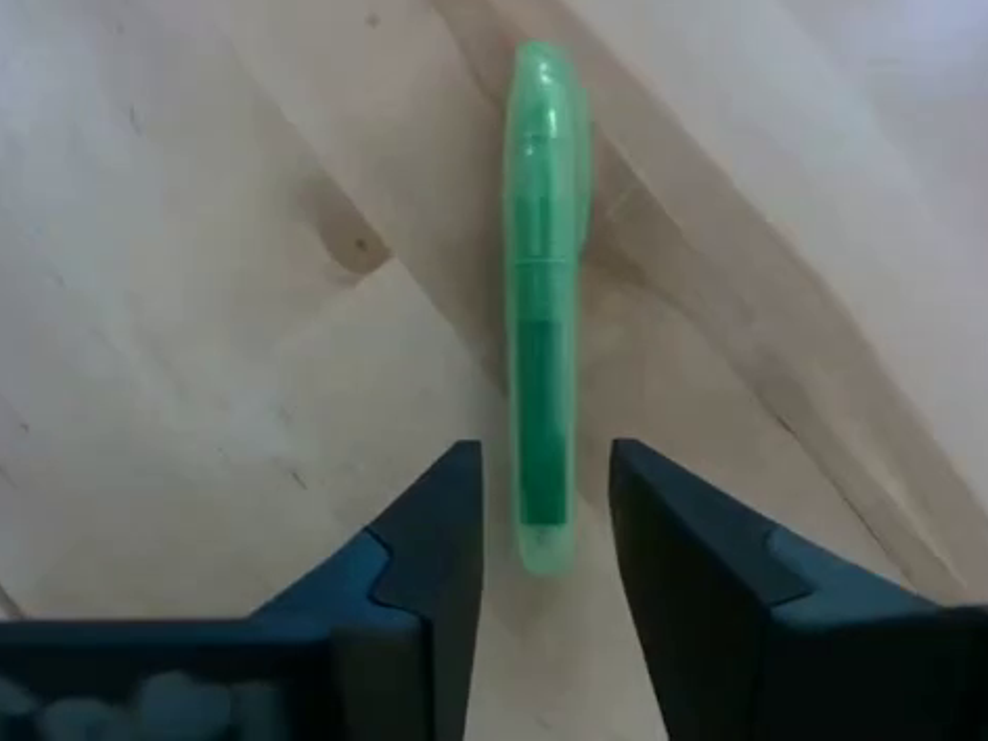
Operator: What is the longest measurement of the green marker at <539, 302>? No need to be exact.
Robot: 10 centimetres.
